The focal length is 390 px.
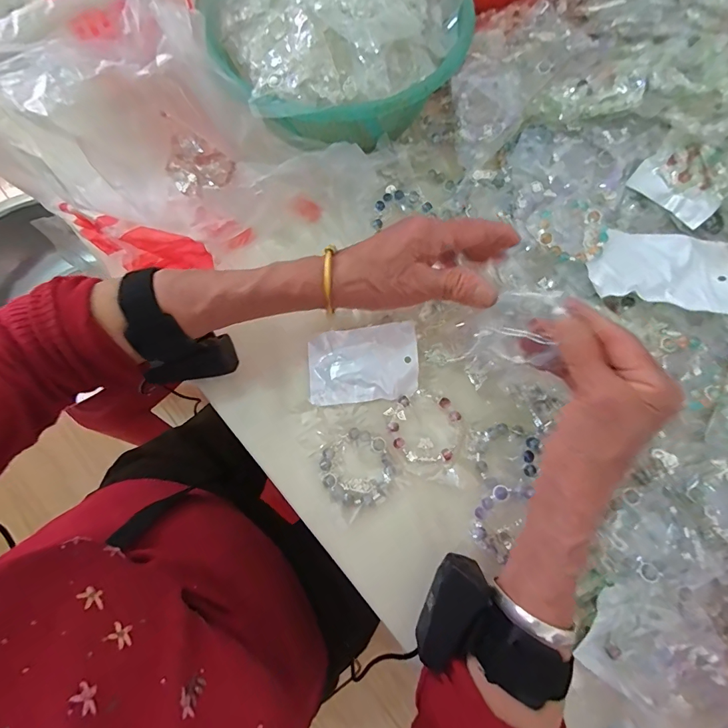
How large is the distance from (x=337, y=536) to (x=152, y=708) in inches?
5.72

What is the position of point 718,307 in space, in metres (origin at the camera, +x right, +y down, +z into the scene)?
(0.290, -0.046, 0.322)

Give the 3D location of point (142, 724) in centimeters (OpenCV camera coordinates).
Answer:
(-11.3, 18.4, 20.1)

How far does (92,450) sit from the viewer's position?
30.15 inches

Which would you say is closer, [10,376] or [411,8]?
[10,376]

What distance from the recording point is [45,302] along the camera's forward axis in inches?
9.81

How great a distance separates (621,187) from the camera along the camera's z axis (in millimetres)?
360

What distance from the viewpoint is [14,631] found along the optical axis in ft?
0.651

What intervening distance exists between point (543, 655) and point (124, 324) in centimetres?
34.6

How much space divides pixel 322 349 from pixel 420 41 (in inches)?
10.98

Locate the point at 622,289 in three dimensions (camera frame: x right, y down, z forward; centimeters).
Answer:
(21.5, -6.2, 32.6)

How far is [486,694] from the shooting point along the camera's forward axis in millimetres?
244

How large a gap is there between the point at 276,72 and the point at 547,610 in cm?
42.2

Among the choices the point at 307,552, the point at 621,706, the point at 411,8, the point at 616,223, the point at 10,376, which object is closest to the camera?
the point at 10,376

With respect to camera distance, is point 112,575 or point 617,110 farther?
point 617,110

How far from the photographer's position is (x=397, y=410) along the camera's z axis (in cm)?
34.1

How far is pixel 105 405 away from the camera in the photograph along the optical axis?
26.58 inches

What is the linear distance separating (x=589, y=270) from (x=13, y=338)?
1.386 ft

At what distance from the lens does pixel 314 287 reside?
0.267 m

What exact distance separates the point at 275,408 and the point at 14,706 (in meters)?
0.217

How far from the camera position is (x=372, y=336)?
0.347 m

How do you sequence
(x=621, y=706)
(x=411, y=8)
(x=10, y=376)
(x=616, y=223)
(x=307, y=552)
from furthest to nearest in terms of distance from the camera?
1. (x=307, y=552)
2. (x=616, y=223)
3. (x=411, y=8)
4. (x=621, y=706)
5. (x=10, y=376)

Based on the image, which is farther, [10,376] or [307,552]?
[307,552]
